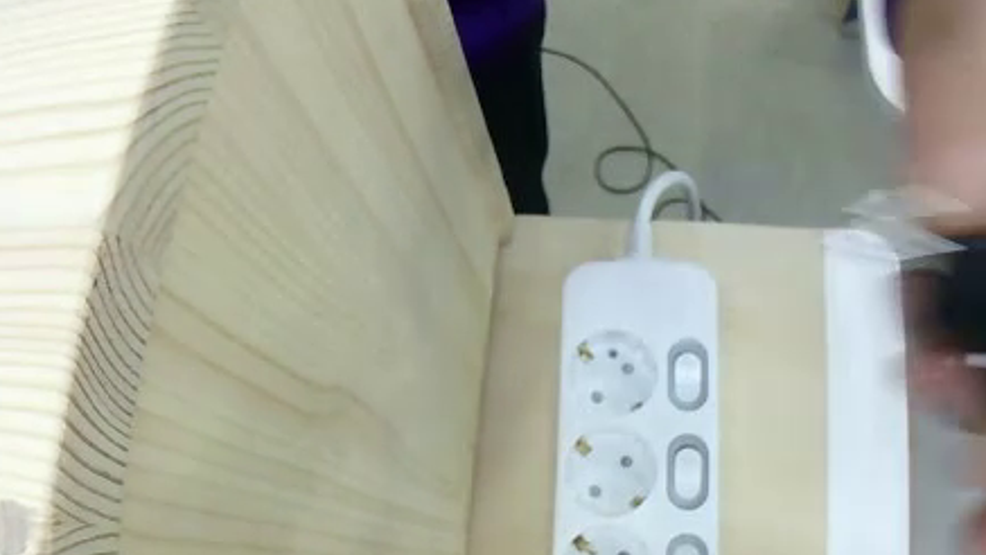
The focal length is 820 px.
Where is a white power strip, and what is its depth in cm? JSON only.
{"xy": [635, 504], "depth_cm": 33.6}
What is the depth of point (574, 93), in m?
1.46
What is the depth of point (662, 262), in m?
0.36
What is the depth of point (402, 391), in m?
0.26
